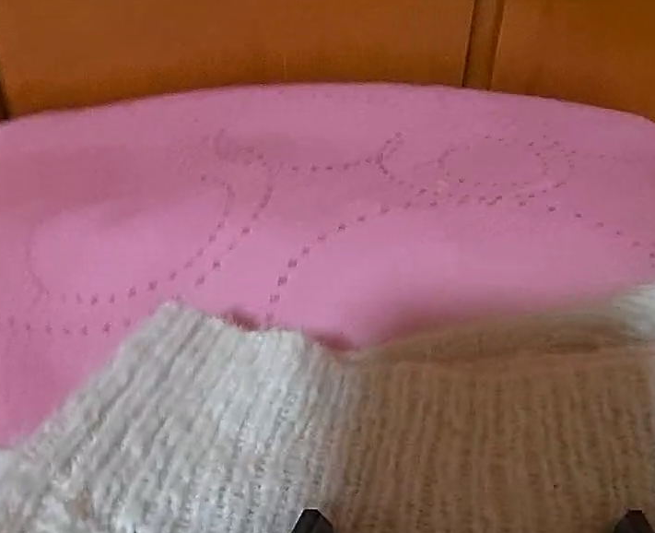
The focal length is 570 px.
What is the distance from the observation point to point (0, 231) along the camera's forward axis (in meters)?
0.28

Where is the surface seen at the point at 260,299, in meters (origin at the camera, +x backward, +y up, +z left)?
(-0.218, -0.012, 0.026)

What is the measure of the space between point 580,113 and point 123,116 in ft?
1.03

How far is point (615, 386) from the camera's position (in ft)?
0.43

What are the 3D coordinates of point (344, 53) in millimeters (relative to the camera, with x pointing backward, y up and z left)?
(-384, 151, -5)

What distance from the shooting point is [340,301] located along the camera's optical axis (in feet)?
0.70

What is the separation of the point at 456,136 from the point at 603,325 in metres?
0.19

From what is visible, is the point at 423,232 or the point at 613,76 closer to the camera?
the point at 423,232

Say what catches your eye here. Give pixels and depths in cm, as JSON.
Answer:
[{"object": "pink cloth", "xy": [12, 287], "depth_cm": 24.2}, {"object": "small cream knitted sweater", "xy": [490, 469], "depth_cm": 11.8}]

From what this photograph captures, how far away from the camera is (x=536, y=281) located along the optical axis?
0.22 metres

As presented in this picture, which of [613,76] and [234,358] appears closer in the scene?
[234,358]

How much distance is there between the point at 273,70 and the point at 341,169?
145 mm

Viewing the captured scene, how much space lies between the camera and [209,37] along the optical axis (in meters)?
0.38

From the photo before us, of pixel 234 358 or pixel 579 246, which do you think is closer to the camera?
pixel 234 358

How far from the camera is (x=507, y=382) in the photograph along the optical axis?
13.9cm

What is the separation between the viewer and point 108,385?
5.80 inches

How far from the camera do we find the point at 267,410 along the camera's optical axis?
13.9 centimetres

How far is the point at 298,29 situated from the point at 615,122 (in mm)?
228
